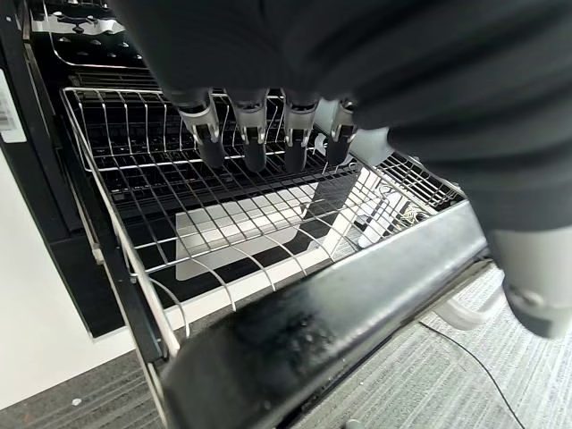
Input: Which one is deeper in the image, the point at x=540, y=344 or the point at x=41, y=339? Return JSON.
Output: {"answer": "point at x=540, y=344"}
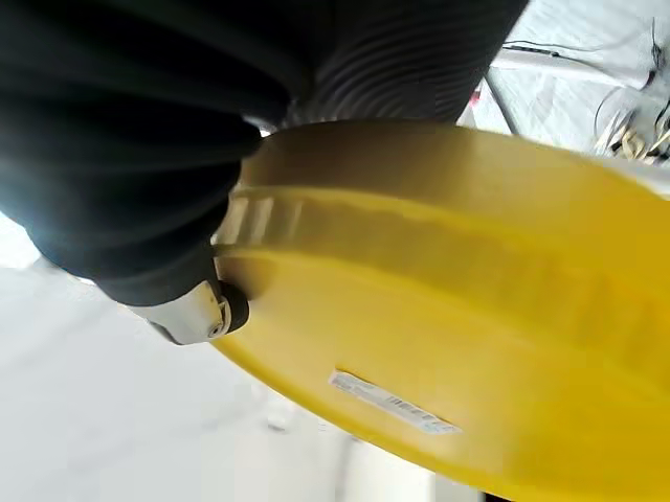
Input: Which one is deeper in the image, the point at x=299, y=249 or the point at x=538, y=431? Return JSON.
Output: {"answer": "point at x=538, y=431"}
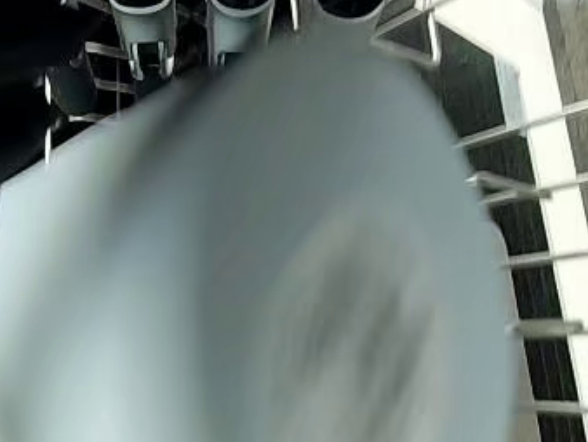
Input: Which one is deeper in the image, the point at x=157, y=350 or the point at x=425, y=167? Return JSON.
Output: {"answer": "point at x=425, y=167"}
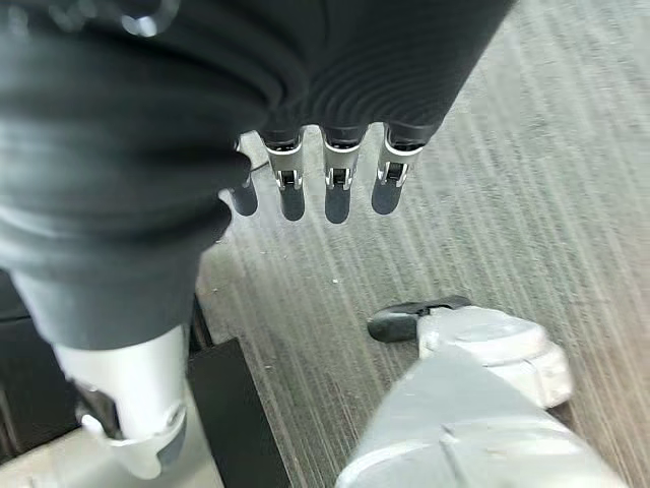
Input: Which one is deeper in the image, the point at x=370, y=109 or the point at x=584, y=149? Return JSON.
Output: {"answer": "point at x=584, y=149"}
